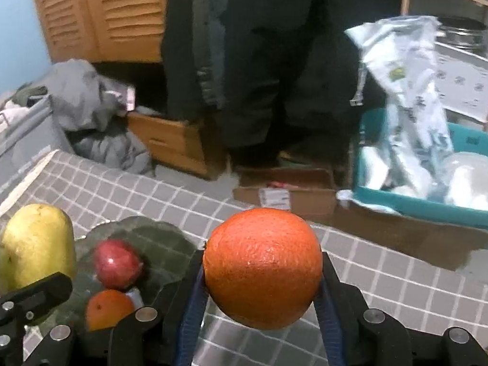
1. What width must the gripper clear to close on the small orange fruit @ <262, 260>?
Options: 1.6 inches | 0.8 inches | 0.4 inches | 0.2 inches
1.6 inches
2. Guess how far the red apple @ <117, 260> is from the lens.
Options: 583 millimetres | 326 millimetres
326 millimetres
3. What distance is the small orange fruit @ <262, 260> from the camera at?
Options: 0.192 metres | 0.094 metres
0.094 metres
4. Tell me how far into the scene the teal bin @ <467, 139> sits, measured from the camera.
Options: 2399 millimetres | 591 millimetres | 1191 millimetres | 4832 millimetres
591 millimetres
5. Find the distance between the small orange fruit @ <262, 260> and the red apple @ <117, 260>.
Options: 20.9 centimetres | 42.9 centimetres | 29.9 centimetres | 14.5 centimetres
29.9 centimetres
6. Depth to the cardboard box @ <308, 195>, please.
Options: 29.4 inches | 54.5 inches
29.4 inches
